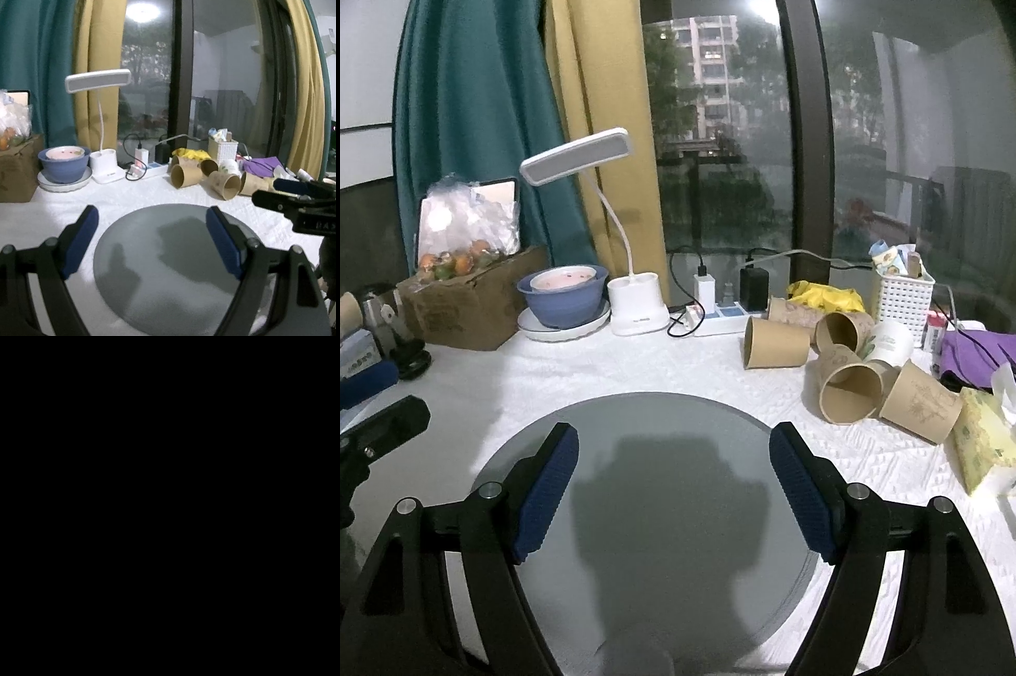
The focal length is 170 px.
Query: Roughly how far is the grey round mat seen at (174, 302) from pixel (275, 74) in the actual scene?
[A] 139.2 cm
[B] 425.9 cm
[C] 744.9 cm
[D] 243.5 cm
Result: A
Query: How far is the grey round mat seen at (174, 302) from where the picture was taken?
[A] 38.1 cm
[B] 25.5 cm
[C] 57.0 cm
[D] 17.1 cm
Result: D
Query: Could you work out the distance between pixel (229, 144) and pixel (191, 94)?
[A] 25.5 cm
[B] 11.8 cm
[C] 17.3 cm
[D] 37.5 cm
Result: A
